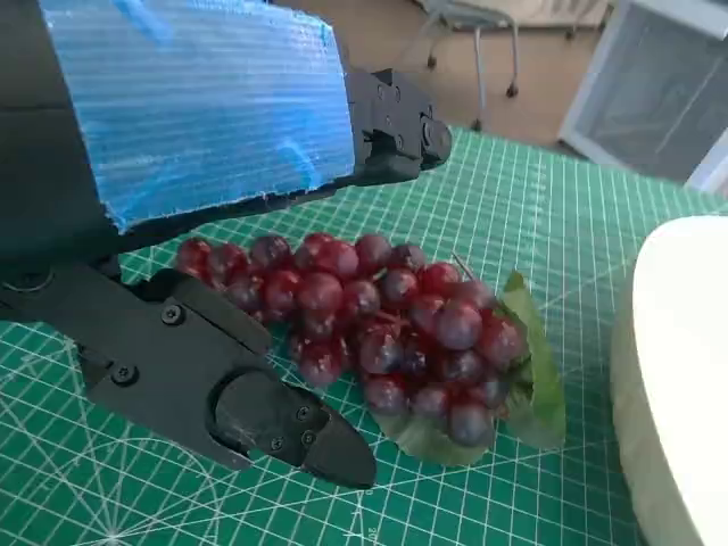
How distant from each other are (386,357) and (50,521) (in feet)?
0.41

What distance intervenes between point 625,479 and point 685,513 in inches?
1.83

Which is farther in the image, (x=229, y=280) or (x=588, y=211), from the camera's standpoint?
(x=588, y=211)

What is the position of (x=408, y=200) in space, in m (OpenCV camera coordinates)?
(0.031, -0.050, 0.298)

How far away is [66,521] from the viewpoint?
14.4 cm

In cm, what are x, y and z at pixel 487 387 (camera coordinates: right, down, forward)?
(4.9, 4.4, 17.4)

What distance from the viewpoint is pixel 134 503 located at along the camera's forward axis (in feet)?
0.49

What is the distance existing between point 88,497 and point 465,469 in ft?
0.45

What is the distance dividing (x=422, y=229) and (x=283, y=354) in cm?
12.5

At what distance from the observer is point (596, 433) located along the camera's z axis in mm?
193

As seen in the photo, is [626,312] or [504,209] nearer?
[626,312]

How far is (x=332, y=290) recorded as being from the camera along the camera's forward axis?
17.9 cm

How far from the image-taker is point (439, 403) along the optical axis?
17.2 cm

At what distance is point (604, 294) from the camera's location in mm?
259

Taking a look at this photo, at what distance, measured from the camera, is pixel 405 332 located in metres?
0.18

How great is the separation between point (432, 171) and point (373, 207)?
0.227 ft

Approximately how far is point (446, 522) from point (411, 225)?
0.557 feet

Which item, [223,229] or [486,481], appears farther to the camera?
[223,229]

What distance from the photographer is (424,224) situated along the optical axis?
0.925 feet

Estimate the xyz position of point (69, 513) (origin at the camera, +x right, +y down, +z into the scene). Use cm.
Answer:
(-9.7, 7.8, 14.6)

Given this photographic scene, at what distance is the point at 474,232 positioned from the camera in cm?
28.3
